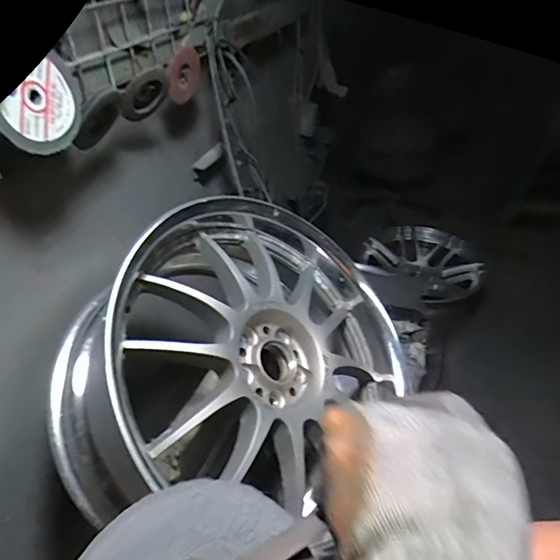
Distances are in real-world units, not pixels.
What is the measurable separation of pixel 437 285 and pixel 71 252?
1279 mm

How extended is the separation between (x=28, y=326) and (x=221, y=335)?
0.34 meters

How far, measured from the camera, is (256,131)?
1.07 m

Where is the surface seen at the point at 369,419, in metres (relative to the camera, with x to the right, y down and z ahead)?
(0.045, 0.069, 0.221)

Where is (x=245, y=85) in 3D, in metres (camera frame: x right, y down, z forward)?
(-0.073, -0.407, 0.925)

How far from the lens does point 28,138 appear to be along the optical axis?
0.50 m

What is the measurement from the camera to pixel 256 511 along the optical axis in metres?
0.26

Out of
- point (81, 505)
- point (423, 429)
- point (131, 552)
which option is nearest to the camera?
point (423, 429)

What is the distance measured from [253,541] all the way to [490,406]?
1.57 m

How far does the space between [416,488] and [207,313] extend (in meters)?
0.42

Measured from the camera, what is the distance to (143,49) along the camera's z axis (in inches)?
26.60

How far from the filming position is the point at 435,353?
5.165 feet

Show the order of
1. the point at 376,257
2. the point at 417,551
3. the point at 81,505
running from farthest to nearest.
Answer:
1. the point at 376,257
2. the point at 81,505
3. the point at 417,551

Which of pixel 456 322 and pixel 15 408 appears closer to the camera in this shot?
pixel 15 408

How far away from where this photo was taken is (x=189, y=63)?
74.6 cm

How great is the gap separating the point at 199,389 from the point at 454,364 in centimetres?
113.9

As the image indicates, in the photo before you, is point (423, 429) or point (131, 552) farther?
point (131, 552)

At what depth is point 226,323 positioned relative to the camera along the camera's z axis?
0.57m

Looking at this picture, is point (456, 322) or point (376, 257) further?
point (376, 257)

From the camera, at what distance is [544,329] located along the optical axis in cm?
145.6

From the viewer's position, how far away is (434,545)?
0.17 meters

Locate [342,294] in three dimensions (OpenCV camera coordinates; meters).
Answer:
(0.111, 0.025, 0.783)

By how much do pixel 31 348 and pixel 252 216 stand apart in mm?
413
